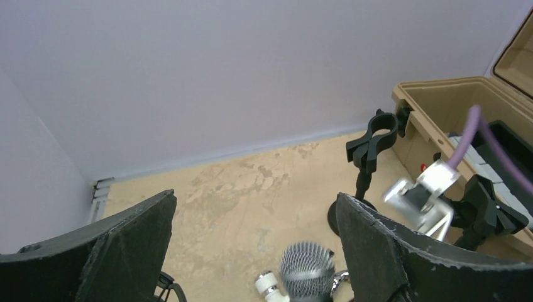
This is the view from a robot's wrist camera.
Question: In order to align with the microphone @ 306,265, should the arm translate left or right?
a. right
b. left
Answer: a

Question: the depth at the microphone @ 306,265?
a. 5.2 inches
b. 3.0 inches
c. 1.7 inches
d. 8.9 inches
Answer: d

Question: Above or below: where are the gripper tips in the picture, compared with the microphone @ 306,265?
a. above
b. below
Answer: a

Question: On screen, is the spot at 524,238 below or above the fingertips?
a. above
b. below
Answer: b

